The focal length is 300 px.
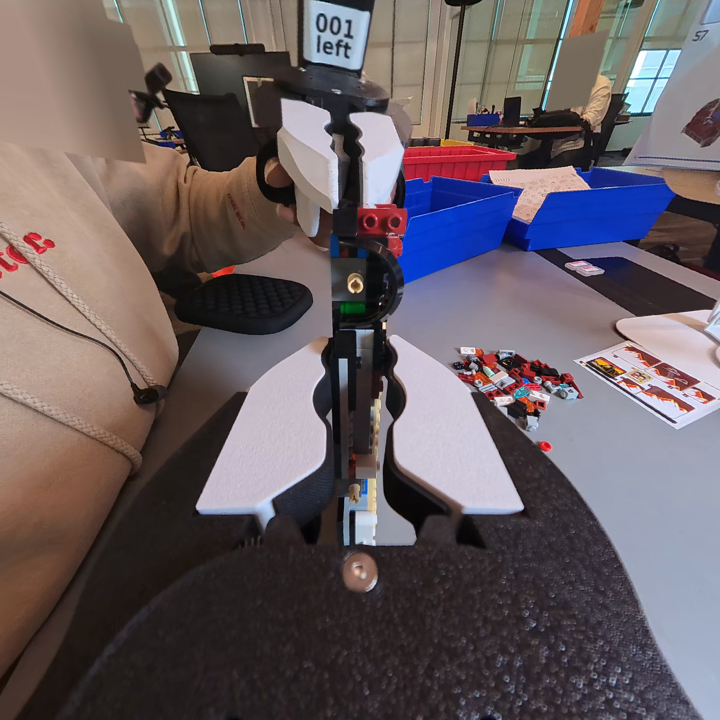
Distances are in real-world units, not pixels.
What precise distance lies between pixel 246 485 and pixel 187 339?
0.378m

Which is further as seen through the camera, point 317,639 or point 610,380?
point 610,380

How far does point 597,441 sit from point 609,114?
445.7cm

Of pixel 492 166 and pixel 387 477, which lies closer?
pixel 387 477

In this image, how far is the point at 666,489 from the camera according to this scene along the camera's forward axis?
0.694ft

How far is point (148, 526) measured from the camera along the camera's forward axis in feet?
0.195

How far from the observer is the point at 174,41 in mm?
4802

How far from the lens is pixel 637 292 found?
17.17 inches

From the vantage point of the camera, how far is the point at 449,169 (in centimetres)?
74.0

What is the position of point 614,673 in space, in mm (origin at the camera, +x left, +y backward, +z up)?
(-33, -40, -41)

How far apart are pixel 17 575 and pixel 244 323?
270mm

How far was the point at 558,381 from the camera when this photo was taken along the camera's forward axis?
0.291 m

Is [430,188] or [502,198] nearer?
[502,198]

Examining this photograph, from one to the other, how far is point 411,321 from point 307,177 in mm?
273

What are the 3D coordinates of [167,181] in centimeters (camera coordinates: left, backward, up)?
(22.6, -35.4, 20.9)

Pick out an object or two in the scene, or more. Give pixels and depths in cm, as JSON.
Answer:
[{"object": "sticker sheet", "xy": [647, 381], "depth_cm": 29.3}]

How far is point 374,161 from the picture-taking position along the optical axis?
0.137 metres

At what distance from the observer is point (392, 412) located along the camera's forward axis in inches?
4.27
